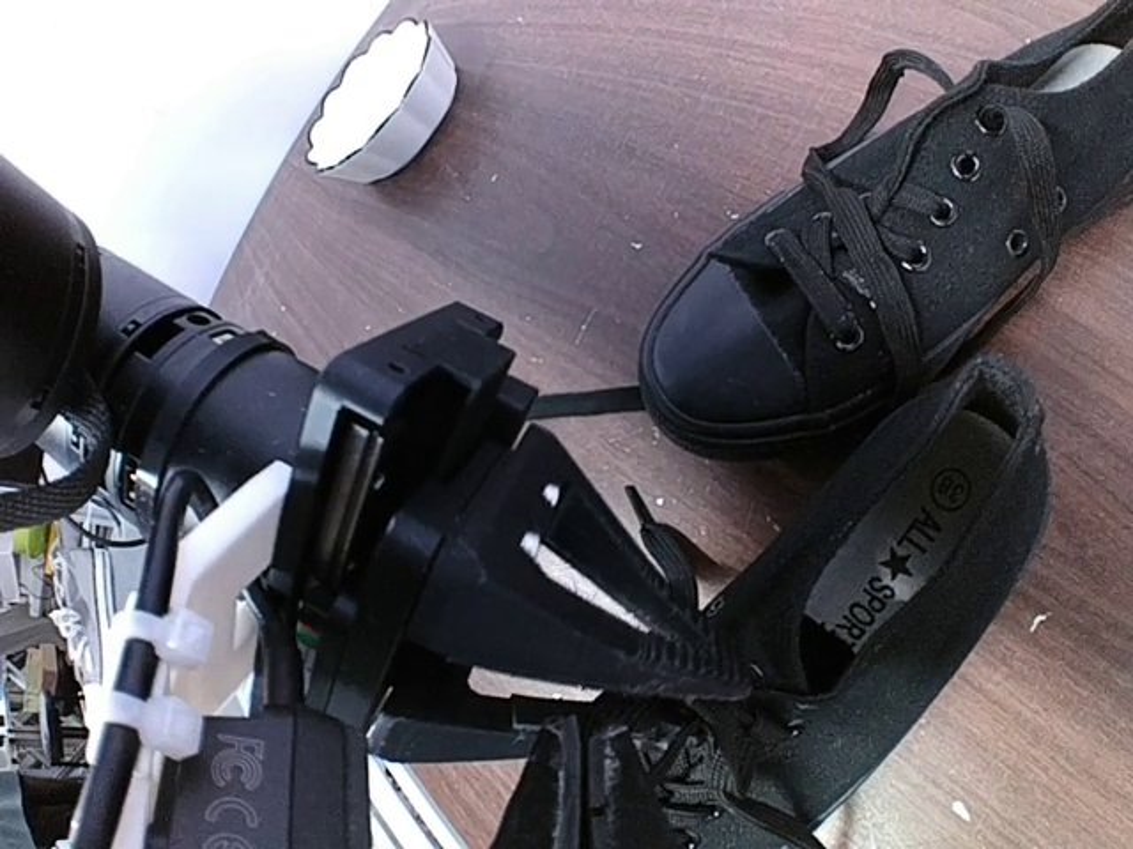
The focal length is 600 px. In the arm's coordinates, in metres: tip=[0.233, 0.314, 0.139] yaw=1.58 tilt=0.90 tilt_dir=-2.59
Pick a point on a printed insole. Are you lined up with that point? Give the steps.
Printed insole: at (907, 538)
Spot straight below the gripper: (697, 702)
Offset right in the image ≈ 0.048 m
Offset up in the image ≈ 0.039 m
Image right, in the arm's axes = (cos(yaw), sin(yaw)) = (cos(1.58), sin(1.58)) = (-0.009, 1.000)
Image up, in the arm's axes = (-sin(yaw), cos(yaw)) = (-1.000, -0.009)
Move = offset right × image right + offset up × image up = 0.048 × (-0.009, 1.000) + 0.039 × (-1.000, -0.009) = (-0.039, 0.048) m
New position = tip + move = (0.233, 0.314) + (-0.039, 0.048) = (0.194, 0.362) m
Length of the move = √((-0.039)² + 0.048²) = 0.062 m
Lined up (within 0.02 m)? 0.062 ≥ 0.02, so no
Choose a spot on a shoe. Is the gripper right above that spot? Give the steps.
Shoe: at (855, 618)
Spot straight below the gripper: (697, 702)
Offset right in the image ≈ 0.030 m
Offset up in the image ≈ 0.016 m
Image right, in the arm's axes = (cos(yaw), sin(yaw)) = (cos(1.58), sin(1.58)) = (-0.009, 1.000)
Image up, in the arm's axes = (-sin(yaw), cos(yaw)) = (-1.000, -0.009)
Move = offset right × image right + offset up × image up = 0.030 × (-0.009, 1.000) + 0.016 × (-1.000, -0.009) = (-0.016, 0.030) m
New position = tip + move = (0.233, 0.314) + (-0.016, 0.030) = (0.217, 0.344) m
Length of the move = √((-0.016)² + 0.030²) = 0.034 m
Lined up (within 0.02 m)? 0.034 ≥ 0.02, so no
